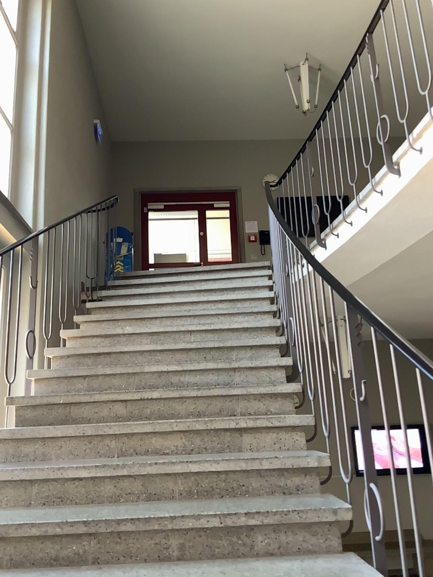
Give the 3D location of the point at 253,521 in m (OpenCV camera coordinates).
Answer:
(0.13, 0.84, 2.06)

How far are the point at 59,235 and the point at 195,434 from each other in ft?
7.14

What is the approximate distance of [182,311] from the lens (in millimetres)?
4423

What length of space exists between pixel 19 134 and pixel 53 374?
2192 millimetres

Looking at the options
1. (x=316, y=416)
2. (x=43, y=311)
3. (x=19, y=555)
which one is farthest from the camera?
(x=43, y=311)

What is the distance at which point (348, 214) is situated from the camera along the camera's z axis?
4.21m

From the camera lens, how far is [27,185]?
4615 mm

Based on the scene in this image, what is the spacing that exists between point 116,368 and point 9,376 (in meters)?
0.72

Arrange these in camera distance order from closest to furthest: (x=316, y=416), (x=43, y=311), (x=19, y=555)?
(x=19, y=555) < (x=316, y=416) < (x=43, y=311)

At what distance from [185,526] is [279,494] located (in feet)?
1.49

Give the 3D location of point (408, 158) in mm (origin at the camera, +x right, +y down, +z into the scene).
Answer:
(1113, -753, 3239)

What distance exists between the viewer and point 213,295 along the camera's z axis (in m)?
4.73

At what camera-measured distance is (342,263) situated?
478 centimetres

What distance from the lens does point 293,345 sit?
347 cm

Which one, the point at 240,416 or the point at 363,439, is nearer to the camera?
the point at 363,439

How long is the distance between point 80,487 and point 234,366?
142 cm

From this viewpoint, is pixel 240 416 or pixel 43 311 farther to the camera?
pixel 43 311

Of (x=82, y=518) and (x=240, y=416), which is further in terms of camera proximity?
(x=240, y=416)

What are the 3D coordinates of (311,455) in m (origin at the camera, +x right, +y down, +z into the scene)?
(0.41, 0.72, 2.44)

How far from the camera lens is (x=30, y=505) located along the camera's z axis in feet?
7.68

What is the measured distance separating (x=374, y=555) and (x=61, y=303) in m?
2.98

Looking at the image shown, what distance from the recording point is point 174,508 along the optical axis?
215cm

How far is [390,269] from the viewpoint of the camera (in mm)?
4692
